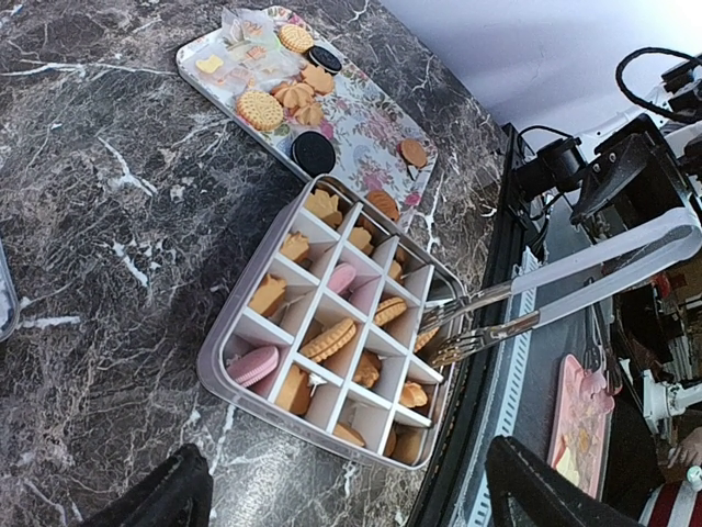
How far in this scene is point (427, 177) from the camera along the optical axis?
45.0cm

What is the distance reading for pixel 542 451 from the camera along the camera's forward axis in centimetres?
43.8

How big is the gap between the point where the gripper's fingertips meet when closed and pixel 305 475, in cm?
19.9

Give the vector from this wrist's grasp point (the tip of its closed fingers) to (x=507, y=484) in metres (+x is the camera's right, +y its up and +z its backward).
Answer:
(0.041, -0.004, 0.011)

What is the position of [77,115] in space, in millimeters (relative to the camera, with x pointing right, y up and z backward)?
(-216, 122, -238)

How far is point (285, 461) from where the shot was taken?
0.832ft

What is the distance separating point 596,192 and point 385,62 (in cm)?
42.9

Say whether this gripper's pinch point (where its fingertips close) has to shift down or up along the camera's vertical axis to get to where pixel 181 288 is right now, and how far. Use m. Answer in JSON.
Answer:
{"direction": "up", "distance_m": 0.037}

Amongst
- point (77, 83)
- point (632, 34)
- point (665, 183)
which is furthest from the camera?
point (632, 34)

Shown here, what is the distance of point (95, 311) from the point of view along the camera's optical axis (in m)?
0.213

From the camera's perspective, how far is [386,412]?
0.864ft

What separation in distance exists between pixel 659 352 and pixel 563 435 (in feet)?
11.642

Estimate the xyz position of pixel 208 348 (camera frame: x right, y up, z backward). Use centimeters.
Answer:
(-8.3, -5.2, -22.3)

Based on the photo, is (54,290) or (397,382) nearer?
(54,290)

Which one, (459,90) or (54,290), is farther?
(459,90)

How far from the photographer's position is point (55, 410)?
17.6 cm

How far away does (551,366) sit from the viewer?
51.3 centimetres

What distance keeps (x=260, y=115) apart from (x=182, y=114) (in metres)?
0.072

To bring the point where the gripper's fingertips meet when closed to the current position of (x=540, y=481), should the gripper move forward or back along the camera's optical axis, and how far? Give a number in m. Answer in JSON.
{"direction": "back", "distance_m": 0.026}

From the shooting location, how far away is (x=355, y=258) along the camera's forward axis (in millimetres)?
294

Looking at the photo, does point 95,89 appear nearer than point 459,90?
Yes

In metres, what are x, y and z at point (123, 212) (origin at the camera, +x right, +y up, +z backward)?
(-0.161, 0.039, -0.244)

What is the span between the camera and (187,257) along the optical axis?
264mm

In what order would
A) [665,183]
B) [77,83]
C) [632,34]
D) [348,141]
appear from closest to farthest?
[665,183], [77,83], [348,141], [632,34]

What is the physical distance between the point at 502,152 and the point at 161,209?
0.633 metres

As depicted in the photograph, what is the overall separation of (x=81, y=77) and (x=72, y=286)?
189mm

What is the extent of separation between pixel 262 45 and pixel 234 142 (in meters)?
0.135
